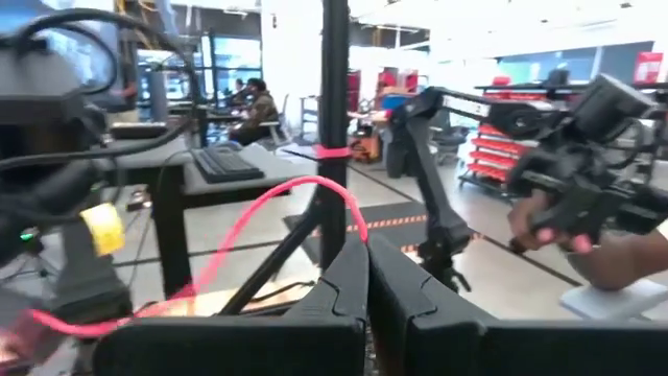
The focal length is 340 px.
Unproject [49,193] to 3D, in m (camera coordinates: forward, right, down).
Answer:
(0.243, -0.209, 0.002)

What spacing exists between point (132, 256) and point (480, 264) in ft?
8.191

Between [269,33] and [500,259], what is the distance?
14.691 ft

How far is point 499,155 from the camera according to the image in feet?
12.125

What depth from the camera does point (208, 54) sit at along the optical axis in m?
4.870

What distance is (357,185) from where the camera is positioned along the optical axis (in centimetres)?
421.2

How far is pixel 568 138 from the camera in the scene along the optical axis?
440 mm

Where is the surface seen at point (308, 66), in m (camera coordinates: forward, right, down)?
(5.259, -0.441, -1.948)

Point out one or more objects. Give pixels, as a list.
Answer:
- loose red cord [244,217]

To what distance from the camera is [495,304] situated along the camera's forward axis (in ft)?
6.218

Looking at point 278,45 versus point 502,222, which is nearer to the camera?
point 502,222

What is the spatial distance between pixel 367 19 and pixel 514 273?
434.0 centimetres

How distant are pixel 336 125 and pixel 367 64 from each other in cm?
508.9

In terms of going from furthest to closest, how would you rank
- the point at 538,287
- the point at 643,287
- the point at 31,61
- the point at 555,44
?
the point at 555,44 > the point at 538,287 > the point at 643,287 > the point at 31,61

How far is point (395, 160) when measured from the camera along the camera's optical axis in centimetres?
452.3

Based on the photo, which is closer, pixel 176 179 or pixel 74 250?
pixel 74 250

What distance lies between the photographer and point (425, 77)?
17.617 feet

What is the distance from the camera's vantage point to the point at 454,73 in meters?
5.291
